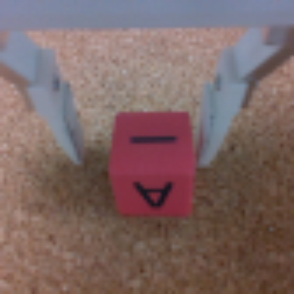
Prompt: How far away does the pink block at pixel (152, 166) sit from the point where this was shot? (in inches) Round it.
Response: Its depth is about 6 in.

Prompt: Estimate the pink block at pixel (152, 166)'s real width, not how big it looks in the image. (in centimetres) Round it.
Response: Roughly 3 cm.

